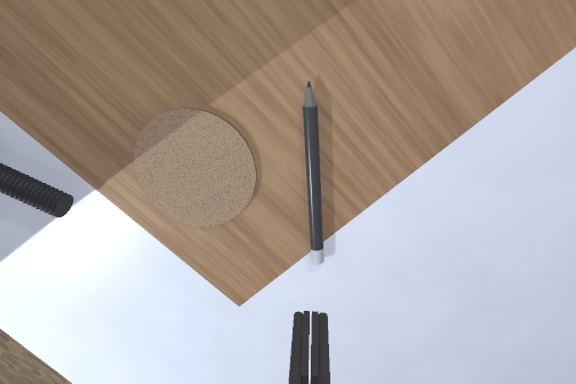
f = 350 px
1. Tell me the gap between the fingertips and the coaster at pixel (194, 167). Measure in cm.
about 17.6 centimeters
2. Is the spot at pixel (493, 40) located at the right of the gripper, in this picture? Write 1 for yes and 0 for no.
1
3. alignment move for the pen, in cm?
right 0.0 centimeters, up 0.5 centimeters
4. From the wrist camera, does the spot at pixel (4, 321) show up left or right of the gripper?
left
